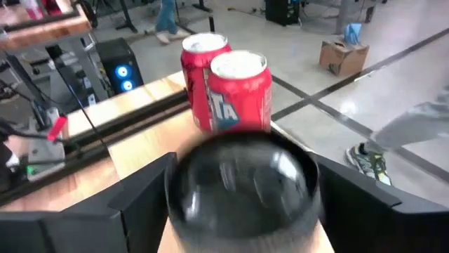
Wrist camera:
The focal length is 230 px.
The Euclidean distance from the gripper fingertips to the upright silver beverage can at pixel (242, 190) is 2.6 cm.
